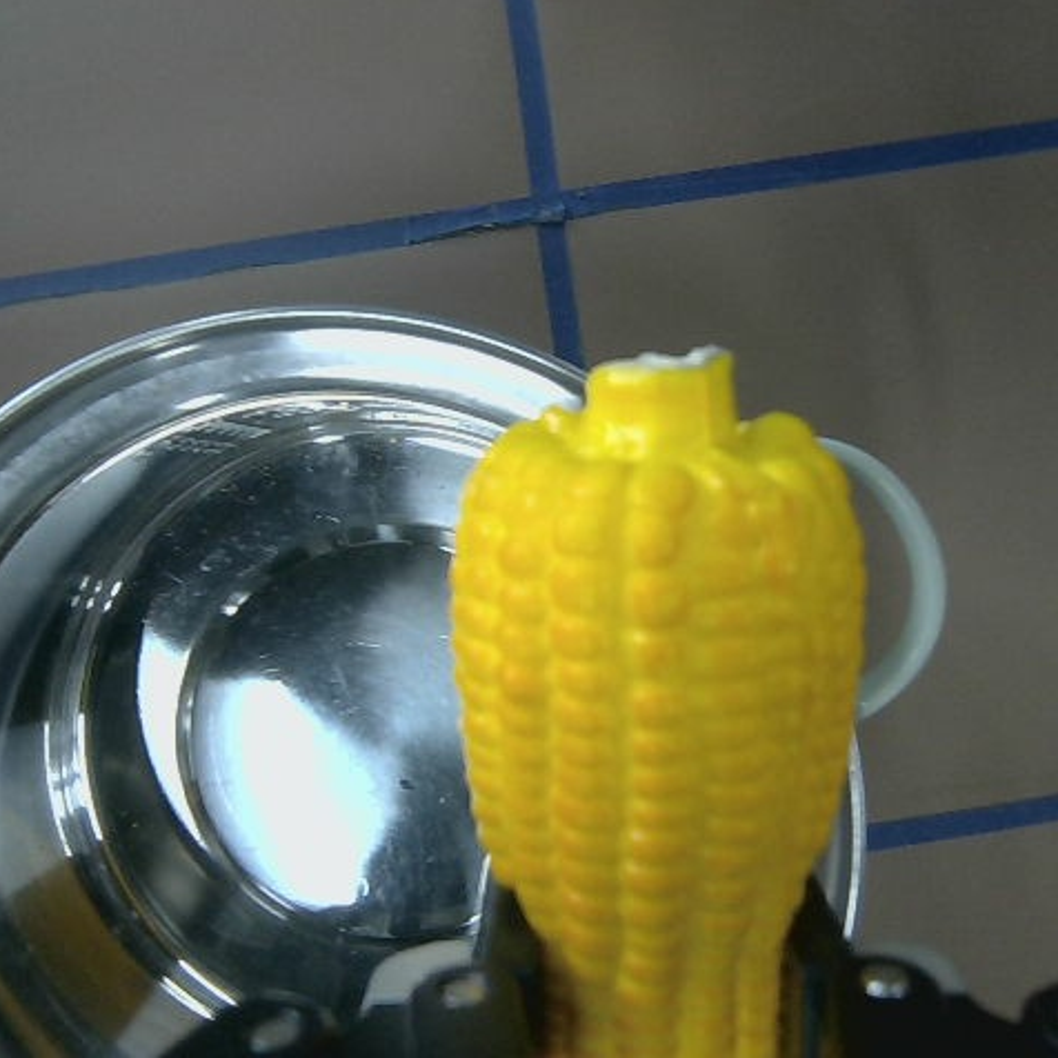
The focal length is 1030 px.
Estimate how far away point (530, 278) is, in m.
0.359
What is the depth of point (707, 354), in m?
0.126
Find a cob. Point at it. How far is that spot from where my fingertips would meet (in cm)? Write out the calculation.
Where the fingertips would meet: pixel (643, 899), depth ≈ 16.0 cm
Cob: pixel (659, 563), depth ≈ 11.7 cm
Ahead = object depth − fingertip depth = 11.7 − 16.0 = -4.3 cm
Right of the fingertips ≈ -0.2 cm
Down from the fingertips ≈ -5.4 cm
Straight-line distance = √(ahead² + right² + down²) = √((-4.3)² + (-0.2)² + (-5.4)²) = 6.9 cm
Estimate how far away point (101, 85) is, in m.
0.351
